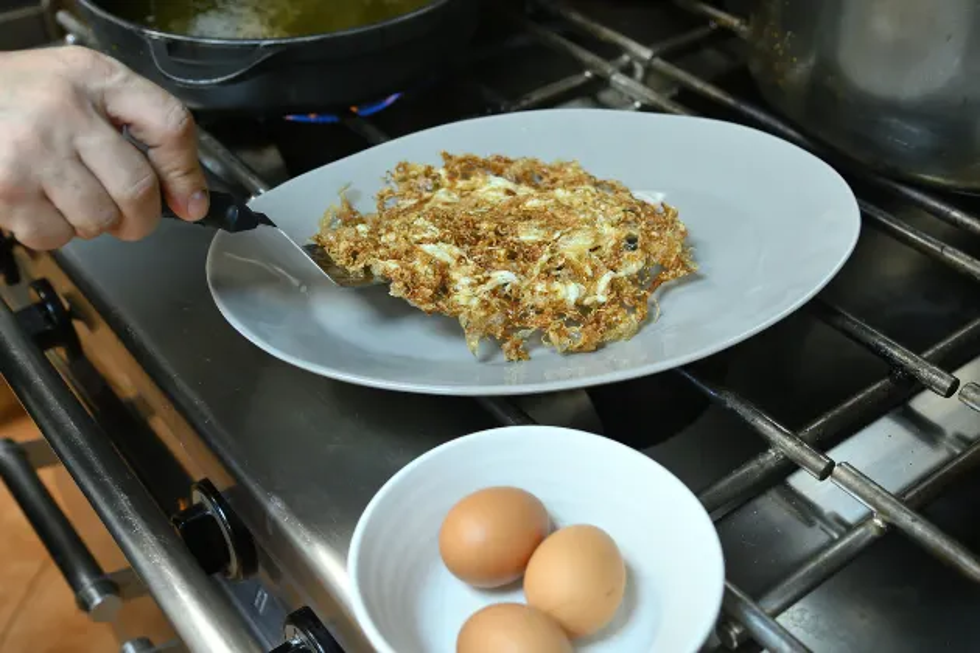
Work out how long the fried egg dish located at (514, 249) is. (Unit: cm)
20.9 cm
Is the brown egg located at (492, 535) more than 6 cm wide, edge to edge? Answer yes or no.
no
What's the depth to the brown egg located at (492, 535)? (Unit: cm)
66.1 cm
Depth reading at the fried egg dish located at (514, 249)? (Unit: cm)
84.6 cm
